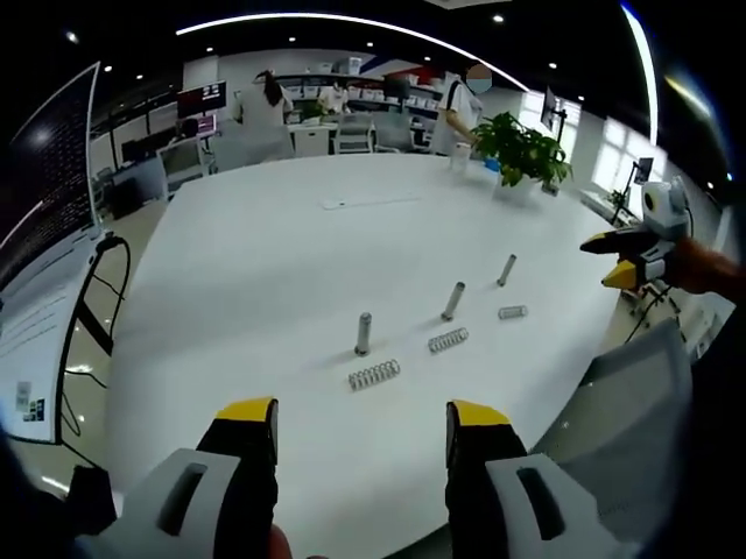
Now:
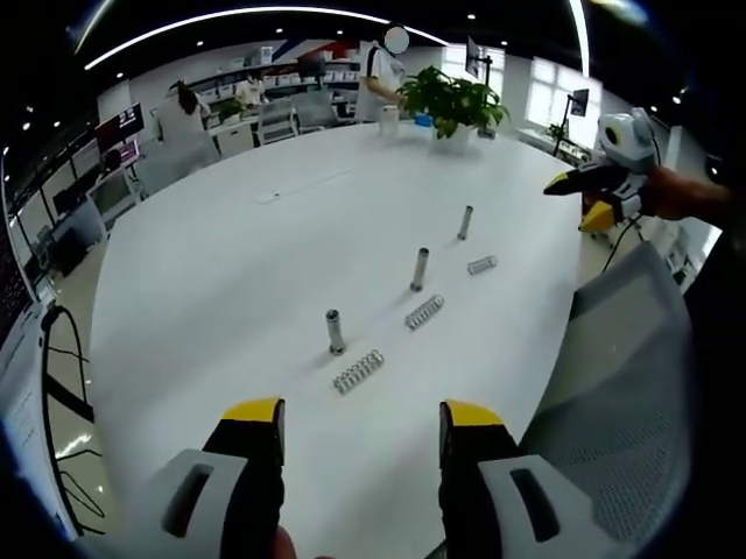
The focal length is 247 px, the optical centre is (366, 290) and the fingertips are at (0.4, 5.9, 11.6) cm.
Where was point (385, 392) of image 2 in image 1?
[395, 399]
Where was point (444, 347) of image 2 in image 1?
[457, 375]
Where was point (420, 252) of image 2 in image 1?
[457, 285]
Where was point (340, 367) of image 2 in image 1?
[359, 366]
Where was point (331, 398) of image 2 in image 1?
[343, 393]
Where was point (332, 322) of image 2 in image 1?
[364, 323]
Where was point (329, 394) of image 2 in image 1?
[342, 388]
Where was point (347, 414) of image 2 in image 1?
[357, 410]
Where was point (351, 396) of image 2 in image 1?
[362, 395]
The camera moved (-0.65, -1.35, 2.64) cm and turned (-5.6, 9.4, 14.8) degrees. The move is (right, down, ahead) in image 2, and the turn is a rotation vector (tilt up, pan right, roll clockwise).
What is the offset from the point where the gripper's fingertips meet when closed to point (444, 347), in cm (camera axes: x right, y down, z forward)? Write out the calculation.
In image 1: (457, 375)
Lens distortion: too large to triangulate
Depth by eye ≈ 24.8 cm
Right of the camera ≈ 8.3 cm
Down from the camera ≈ 6.0 cm
Offset = (right, down, depth) − fingertips = (8.3, 6.0, 24.8) − (0.4, 5.9, 11.6) = (7.9, 0.1, 13.2) cm
Between the fingers? no
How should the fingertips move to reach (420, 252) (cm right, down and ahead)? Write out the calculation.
In image 1: (457, 285)
Lens distortion: too large to triangulate
Depth by eye ≈ 26.3 cm
Right of the camera ≈ 5.8 cm
Down from the camera ≈ -4.2 cm
Offset = (right, down, depth) − fingertips = (5.8, -4.2, 26.3) − (0.4, 5.9, 11.6) = (5.4, -10.1, 14.7) cm
Between the fingers? no
